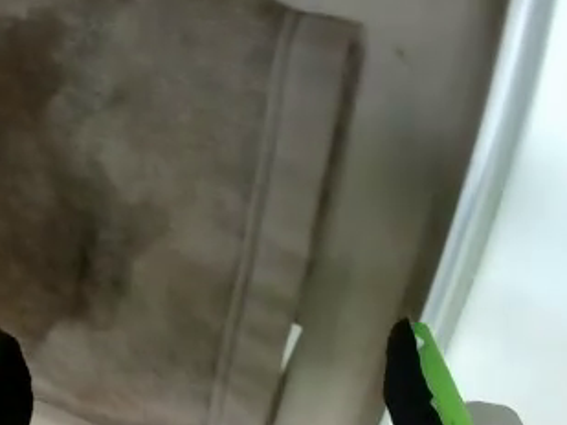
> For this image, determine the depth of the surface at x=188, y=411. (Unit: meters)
About 0.220 meters.
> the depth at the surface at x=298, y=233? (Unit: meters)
About 0.194 meters.
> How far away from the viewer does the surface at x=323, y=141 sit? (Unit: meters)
About 0.184 meters.
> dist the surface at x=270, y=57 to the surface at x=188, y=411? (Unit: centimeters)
About 12.0 centimeters.
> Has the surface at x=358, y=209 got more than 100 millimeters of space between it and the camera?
Yes.
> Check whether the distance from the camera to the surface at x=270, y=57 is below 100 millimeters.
No.
